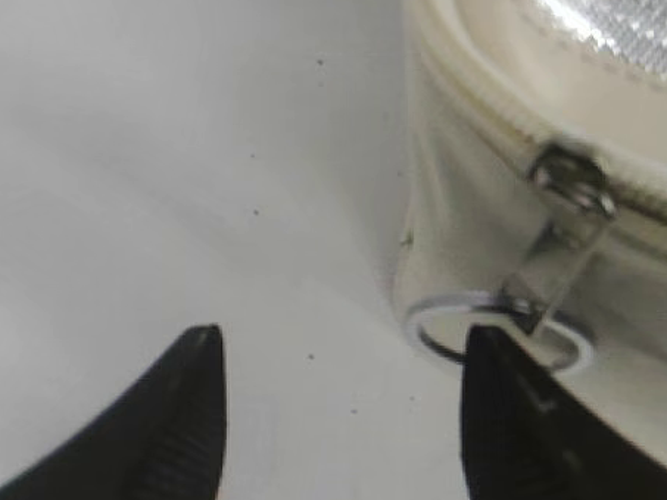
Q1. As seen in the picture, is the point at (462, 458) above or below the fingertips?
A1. Below.

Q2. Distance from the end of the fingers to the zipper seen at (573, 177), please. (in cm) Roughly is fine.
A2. 5 centimeters.

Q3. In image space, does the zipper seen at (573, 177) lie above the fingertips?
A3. Yes.

